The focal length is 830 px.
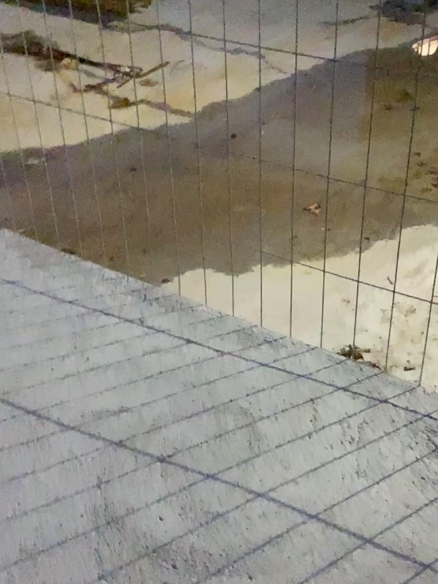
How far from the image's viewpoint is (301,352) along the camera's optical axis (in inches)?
91.8

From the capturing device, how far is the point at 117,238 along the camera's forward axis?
352 centimetres

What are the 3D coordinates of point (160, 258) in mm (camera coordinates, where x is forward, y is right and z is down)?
(3374, -236, -134)

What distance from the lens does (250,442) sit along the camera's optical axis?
203 centimetres

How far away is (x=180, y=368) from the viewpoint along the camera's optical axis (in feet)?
7.64

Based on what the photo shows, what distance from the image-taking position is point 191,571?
171 centimetres

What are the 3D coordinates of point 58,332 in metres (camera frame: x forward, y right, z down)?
(2.53, -0.48, 0.12)

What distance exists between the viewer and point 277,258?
3321 mm

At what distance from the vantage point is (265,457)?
198 cm

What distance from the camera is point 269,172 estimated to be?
404 cm

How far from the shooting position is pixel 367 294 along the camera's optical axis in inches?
119

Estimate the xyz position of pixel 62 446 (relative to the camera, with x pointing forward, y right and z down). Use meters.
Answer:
(2.07, -0.39, 0.39)
